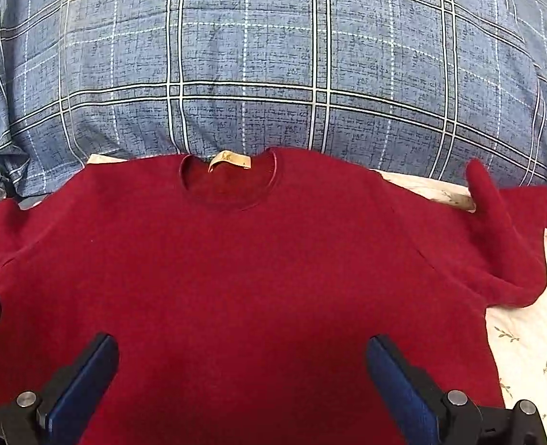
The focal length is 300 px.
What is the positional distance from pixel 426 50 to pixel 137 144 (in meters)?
0.348

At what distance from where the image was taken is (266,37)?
10.43 inches

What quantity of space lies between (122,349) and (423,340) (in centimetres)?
17.9

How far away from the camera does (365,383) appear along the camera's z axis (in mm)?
135

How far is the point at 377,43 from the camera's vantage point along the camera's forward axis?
0.263 meters

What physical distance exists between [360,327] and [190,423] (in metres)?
0.108

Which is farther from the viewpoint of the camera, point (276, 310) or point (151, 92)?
point (151, 92)

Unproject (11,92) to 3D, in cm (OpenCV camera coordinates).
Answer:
(-35.1, -19.5, 25.8)

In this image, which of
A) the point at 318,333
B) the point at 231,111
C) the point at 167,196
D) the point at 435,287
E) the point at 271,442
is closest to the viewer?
the point at 271,442

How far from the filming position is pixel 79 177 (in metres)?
0.263

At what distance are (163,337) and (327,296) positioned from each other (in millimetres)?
102

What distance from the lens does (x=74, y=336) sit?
0.461 feet

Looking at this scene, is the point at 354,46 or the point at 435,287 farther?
the point at 354,46

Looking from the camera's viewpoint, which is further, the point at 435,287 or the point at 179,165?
the point at 179,165

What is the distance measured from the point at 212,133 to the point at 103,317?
213mm

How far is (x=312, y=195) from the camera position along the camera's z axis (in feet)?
0.842

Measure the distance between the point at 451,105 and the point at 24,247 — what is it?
459 millimetres

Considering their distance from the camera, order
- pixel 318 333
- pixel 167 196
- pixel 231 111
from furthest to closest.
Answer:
1. pixel 231 111
2. pixel 167 196
3. pixel 318 333

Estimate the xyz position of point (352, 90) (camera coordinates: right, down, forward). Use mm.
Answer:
(84, -137, 281)

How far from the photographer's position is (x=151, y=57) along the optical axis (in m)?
0.266

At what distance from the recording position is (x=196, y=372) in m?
0.136

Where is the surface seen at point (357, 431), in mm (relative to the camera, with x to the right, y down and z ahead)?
(45, 101, 116)

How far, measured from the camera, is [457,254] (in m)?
0.214
